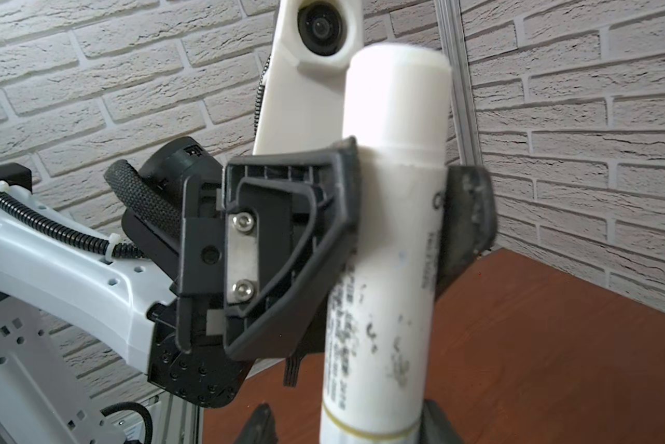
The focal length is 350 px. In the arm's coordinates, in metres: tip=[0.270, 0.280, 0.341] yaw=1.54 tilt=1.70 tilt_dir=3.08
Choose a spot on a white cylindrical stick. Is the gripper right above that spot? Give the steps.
White cylindrical stick: at (386, 267)
Where the gripper would land: (339, 420)
Offset right in the picture: about 0.023 m
Offset up in the picture: about -0.008 m (measured parallel to the ground, though from here the point appears above the landing spot)
Picture right, in the arm's axes = (cos(yaw), sin(yaw)) = (cos(1.54), sin(1.54)) = (0.031, 1.000)
Picture up, in the arm's axes = (-sin(yaw), cos(yaw)) = (-1.000, 0.031)
Move = offset right * picture right + offset up * picture up = 0.023 * (0.031, 1.000) + (-0.008) * (-1.000, 0.031) = (0.009, 0.023) m
New position = tip + move = (0.270, 0.280) + (0.009, 0.023) = (0.279, 0.303) m
Distance to move = sqrt(0.009^2 + 0.023^2) = 0.025 m
Lined up (within 0.02 m)? 0.025 >= 0.02, so no
